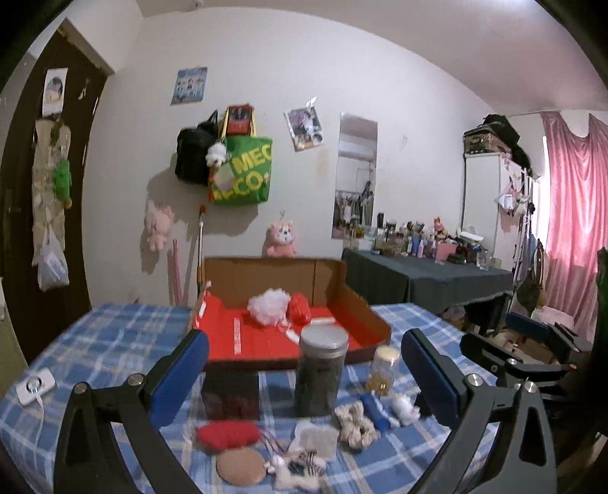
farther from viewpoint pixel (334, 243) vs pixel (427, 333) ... Pixel (334, 243)
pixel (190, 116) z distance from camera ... 1.099 m
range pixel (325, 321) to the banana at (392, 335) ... Not found
